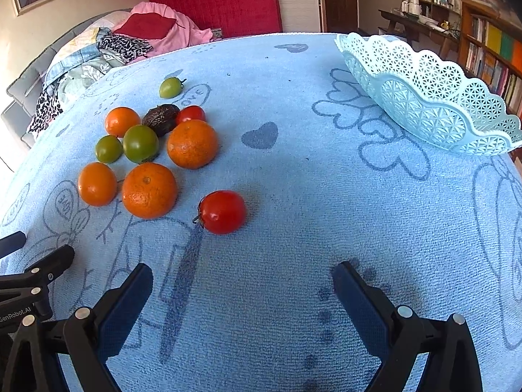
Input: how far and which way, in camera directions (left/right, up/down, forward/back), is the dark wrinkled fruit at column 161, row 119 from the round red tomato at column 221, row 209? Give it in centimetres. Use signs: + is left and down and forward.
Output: [6.2, -8.0, 6.3]
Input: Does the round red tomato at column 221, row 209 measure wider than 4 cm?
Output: no
